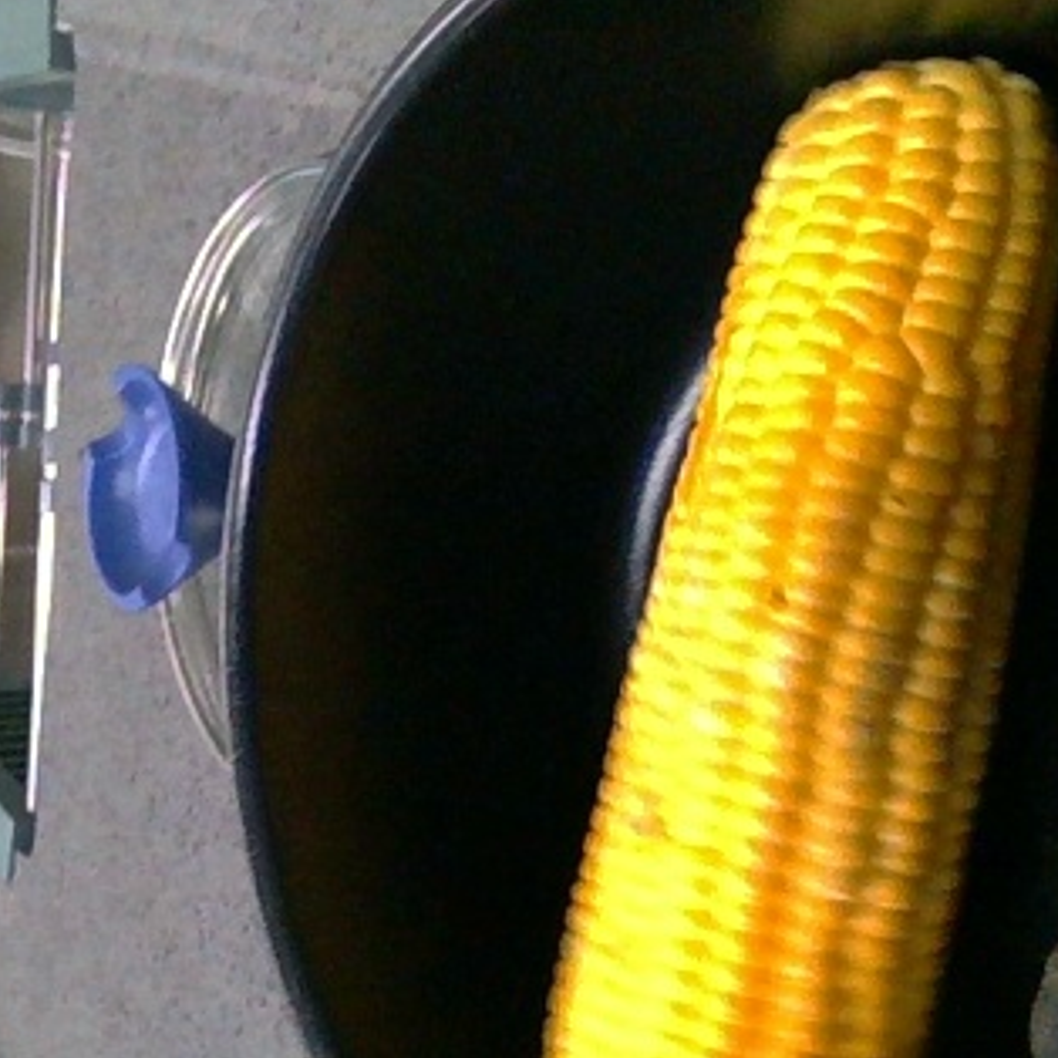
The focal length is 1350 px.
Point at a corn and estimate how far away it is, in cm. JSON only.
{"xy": [769, 870], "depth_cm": 17.7}
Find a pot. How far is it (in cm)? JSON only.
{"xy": [510, 264], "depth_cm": 21.8}
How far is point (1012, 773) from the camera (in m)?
0.197
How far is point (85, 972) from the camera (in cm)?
55.9
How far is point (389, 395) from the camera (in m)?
0.230
